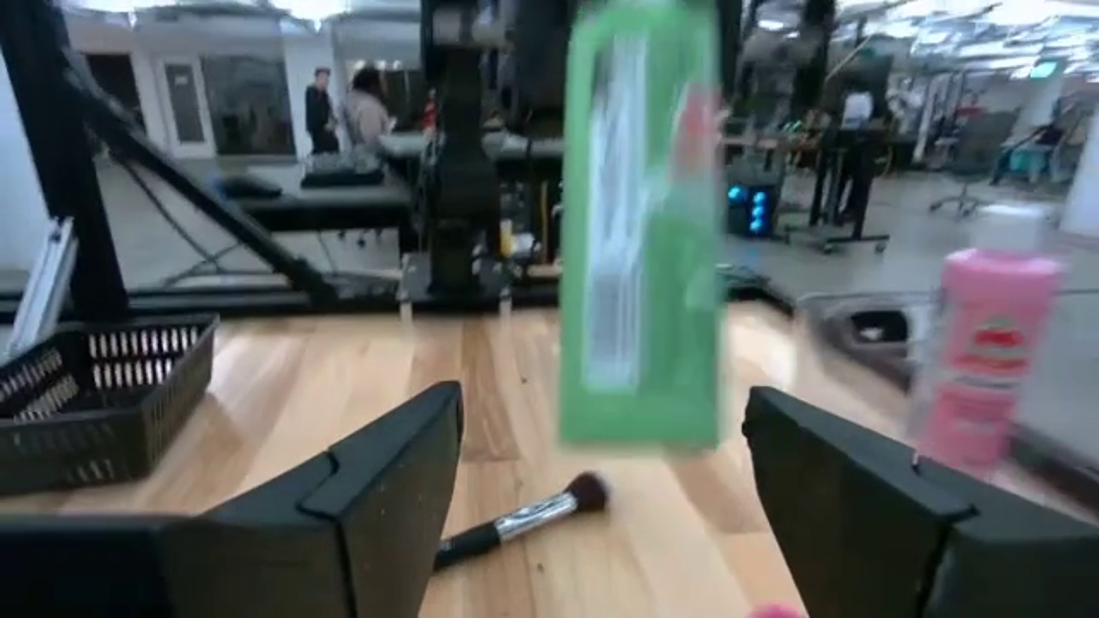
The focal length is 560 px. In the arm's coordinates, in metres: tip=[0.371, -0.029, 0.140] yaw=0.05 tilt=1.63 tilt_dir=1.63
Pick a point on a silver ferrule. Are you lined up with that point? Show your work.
Silver ferrule: pixel (555, 507)
Where the gripper would land if it went straight down: below the picture
Error right in the picture: about -0.008 m
Error up in the picture: about 0.159 m
Picture right, in the arm's axes = (cos(yaw), sin(yaw)) = (cos(0.05), sin(0.05)) = (0.999, 0.050)
Picture up, in the arm's axes = (-sin(yaw), cos(yaw)) = (-0.050, 0.999)
Move = error right * picture right + error up * picture up = -0.008 * (0.999, 0.050) + 0.159 * (-0.050, 0.999) = (-0.016, 0.158) m
Goal = tip + move = (0.371, -0.029) + (-0.016, 0.158) = (0.355, 0.129) m
Length of the move = sqrt((-0.016)^2 + 0.158^2) = 0.159 m
Lined up (within 0.02 m)? 0.159 >= 0.02, so no
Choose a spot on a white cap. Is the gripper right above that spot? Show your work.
White cap: pixel (1008, 230)
Where the gripper would land if it went straight down: below the picture
Error right in the picture: about 0.227 m
Error up in the picture: about 0.189 m
Picture right, in the arm's axes = (cos(yaw), sin(yaw)) = (cos(0.05), sin(0.05)) = (0.999, 0.050)
Picture up, in the arm's axes = (-sin(yaw), cos(yaw)) = (-0.050, 0.999)
Move = error right * picture right + error up * picture up = 0.227 * (0.999, 0.050) + 0.189 * (-0.050, 0.999) = (0.217, 0.200) m
Goal = tip + move = (0.371, -0.029) + (0.217, 0.200) = (0.588, 0.171) m
Length of the move = sqrt(0.217^2 + 0.200^2) = 0.295 m
Lined up (within 0.02 m)? 0.295 >= 0.02, so no
